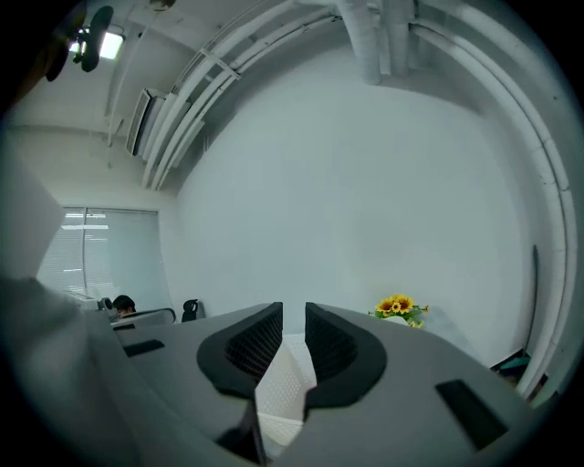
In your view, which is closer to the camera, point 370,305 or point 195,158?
point 370,305

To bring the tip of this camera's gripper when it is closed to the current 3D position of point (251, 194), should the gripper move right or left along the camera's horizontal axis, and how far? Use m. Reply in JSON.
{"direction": "left", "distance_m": 0.283}

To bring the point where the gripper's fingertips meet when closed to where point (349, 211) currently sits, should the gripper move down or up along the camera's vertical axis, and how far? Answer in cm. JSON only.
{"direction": "up", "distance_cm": 15.2}

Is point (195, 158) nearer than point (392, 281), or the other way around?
point (392, 281)

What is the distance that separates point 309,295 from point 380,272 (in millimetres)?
382

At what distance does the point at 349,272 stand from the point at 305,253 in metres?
0.247

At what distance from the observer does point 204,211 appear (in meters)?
1.241

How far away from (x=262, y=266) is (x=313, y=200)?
20.71 inches

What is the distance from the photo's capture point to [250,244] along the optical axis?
0.919 meters

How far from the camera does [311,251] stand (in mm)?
708

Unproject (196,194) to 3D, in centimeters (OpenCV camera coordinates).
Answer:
(-109.5, -42.6, 135.0)

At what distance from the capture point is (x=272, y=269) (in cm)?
83.2

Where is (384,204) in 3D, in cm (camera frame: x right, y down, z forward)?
(40.2, -12.1, 53.7)

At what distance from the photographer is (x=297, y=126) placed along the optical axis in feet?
2.410

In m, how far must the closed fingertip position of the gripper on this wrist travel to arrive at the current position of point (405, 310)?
0.553

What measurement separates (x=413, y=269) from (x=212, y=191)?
5.147 feet

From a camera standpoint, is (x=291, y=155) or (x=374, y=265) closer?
(x=374, y=265)

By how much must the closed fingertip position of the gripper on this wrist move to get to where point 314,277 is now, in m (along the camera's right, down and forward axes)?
(0.117, 0.186, 0.593)

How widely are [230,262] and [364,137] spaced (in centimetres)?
121.2

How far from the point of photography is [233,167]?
3.353 feet

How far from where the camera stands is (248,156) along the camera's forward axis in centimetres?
93.6

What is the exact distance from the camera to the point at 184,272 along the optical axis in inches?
62.01

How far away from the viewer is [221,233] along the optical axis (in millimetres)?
1092

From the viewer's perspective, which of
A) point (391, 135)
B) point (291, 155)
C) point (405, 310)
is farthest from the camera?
point (291, 155)

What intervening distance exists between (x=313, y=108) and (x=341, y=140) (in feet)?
1.063

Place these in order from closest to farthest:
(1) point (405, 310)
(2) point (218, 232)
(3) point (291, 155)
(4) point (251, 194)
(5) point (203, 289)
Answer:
(1) point (405, 310) → (3) point (291, 155) → (4) point (251, 194) → (2) point (218, 232) → (5) point (203, 289)

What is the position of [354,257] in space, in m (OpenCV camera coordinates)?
(0.284, 0.118, 0.604)
